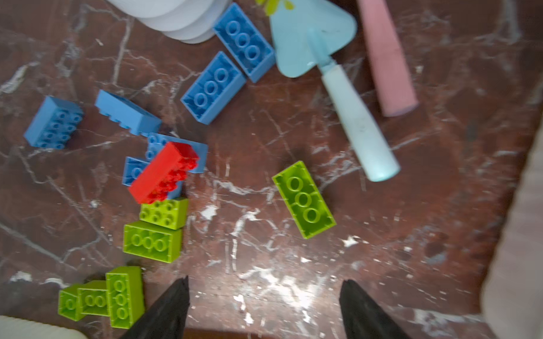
i need the depth for the lone green brick located at column 305, row 199
I need it in inches. Reply in plain English.
Answer: Seen from the camera, the lone green brick located at column 305, row 199 lies at a depth of 7.7 in.
Need to know if pixel column 130, row 228 is further from the camera than pixel column 485, row 153.
Answer: yes
What's the 3D distance pixel column 403, row 219 to the lone green brick located at column 305, row 199 in inches? Reply in plain English.
Answer: distance from pixel column 403, row 219 to the lone green brick located at column 305, row 199 is roughly 3.8 in
